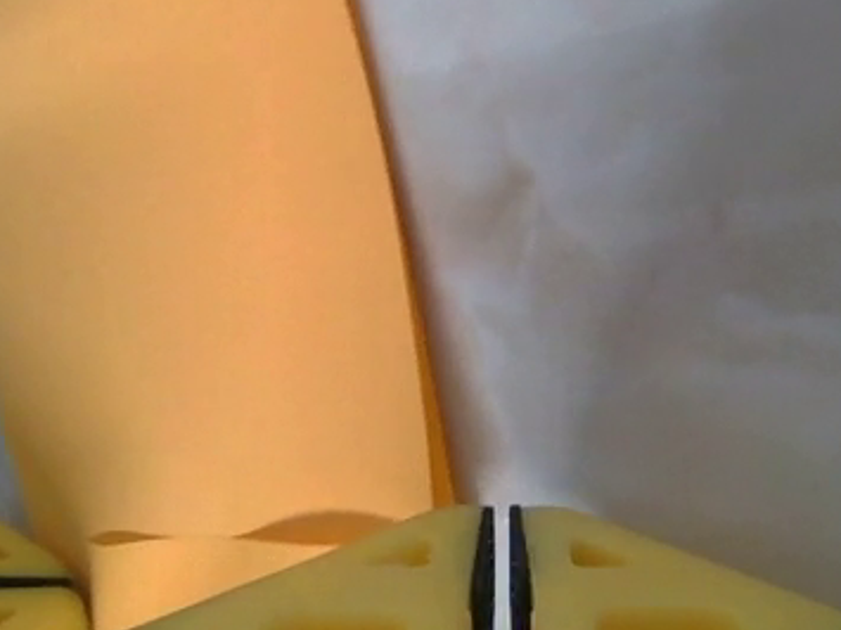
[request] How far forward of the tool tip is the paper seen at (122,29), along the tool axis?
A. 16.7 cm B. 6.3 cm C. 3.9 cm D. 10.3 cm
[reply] B. 6.3 cm
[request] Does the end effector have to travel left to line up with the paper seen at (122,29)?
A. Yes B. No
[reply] A. Yes
